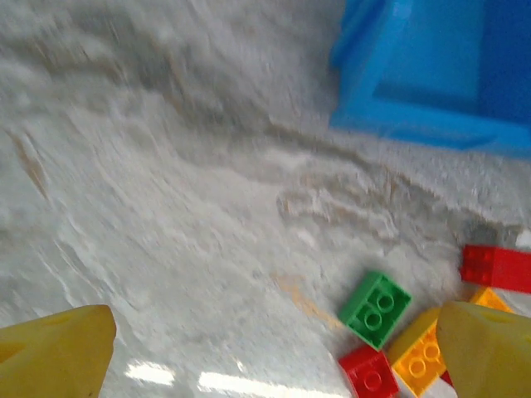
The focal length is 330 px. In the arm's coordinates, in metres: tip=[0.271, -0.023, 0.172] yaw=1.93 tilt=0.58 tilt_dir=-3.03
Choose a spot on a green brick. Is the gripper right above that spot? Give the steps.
Green brick: pixel (375, 307)
Going straight down, the gripper lands at: (242, 268)
Offset right in the picture ≈ 0.098 m
Offset up in the picture ≈ -0.028 m
Picture right, in the arm's axes = (cos(yaw), sin(yaw)) = (cos(1.93), sin(1.93)) = (-0.352, 0.936)
Picture up, in the arm's axes = (-sin(yaw), cos(yaw)) = (-0.936, -0.352)
Move = offset right × picture right + offset up × picture up = 0.098 × (-0.352, 0.936) + (-0.028) × (-0.936, -0.352) = (-0.008, 0.102) m
Goal = tip + move = (0.271, -0.023) + (-0.008, 0.102) = (0.263, 0.079) m
Distance to move = √((-0.008)² + 0.102²) = 0.102 m
Lined up (within 0.02 m)? 0.102 ≥ 0.02, so no
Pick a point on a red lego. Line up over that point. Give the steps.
Red lego: pixel (489, 265)
Going straight down, the gripper lands at: (242, 268)
Offset right in the picture ≈ 0.188 m
Offset up in the picture ≈ 0.001 m
Picture right, in the arm's axes = (cos(yaw), sin(yaw)) = (cos(1.93), sin(1.93)) = (-0.352, 0.936)
Picture up, in the arm's axes = (-sin(yaw), cos(yaw)) = (-0.936, -0.352)
Move = offset right × picture right + offset up × picture up = 0.188 × (-0.352, 0.936) + 0.001 × (-0.936, -0.352) = (-0.067, 0.176) m
Goal = tip + move = (0.271, -0.023) + (-0.067, 0.176) = (0.204, 0.153) m
Distance to move = √((-0.067)² + 0.176²) = 0.188 m
Lined up already (within 0.02 m)? 0.188 ≥ 0.02, so no
